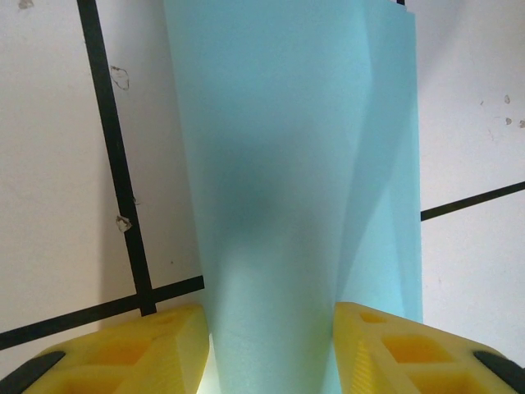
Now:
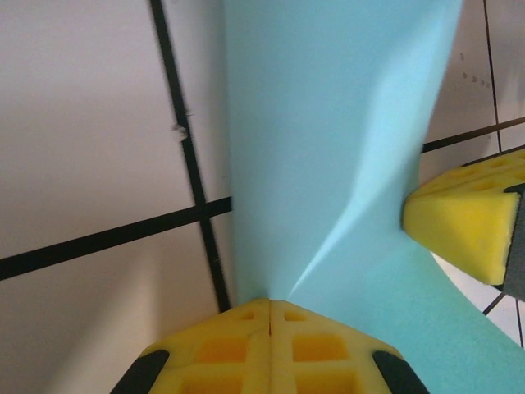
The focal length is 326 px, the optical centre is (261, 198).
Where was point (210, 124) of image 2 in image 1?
[159, 211]
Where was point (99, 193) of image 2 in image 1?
[34, 287]
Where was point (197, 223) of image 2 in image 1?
[137, 310]
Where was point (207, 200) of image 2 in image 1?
[154, 286]
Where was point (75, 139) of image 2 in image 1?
[11, 239]
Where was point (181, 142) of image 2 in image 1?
[124, 232]
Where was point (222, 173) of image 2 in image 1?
[170, 260]
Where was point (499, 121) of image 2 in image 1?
out of view
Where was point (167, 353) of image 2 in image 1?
on the gripper
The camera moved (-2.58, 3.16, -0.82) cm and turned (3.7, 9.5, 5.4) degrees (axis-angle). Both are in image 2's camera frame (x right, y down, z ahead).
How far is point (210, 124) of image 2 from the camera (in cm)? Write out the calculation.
Same point in image 1: (159, 211)
Lens distortion: small
Without the rotation = (159, 211) rotated by (-3.7, -9.5, -5.4) degrees = (98, 247)
Parallax in y = 247 - 124 = 123 px
Pixels from centre = 247 - 198 = 49 px
Depth = (focal length * move down - pixels from centre * move ahead) / parallax = (326 * 3.16 - 49 * (-0.82)) / 123 = (1030.16 - (-40.18)) / 123 = 1070.34 / 123 = 8.7 cm
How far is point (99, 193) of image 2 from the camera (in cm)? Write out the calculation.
Same point in image 1: (34, 287)
Lens distortion: small
Without the rotation = (34, 287) rotated by (-3.7, -9.5, -5.4) degrees = (-52, 353)
Parallax in y = 353 - 193 = 160 px
Pixels from centre = 353 - 198 = 155 px
Depth = (focal length * move down - pixels from centre * move ahead) / parallax = (326 * 3.16 - 155 * (-0.82)) / 160 = (1030.16 - (-127.1)) / 160 = 1157.26 / 160 = 7.2 cm
